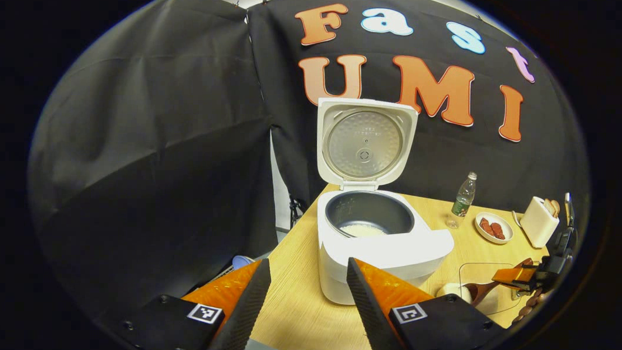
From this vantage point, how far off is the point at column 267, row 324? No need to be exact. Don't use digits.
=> Twenty-five centimetres
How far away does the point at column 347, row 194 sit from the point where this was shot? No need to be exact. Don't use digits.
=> Fifty centimetres
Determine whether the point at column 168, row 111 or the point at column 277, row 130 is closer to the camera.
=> The point at column 168, row 111
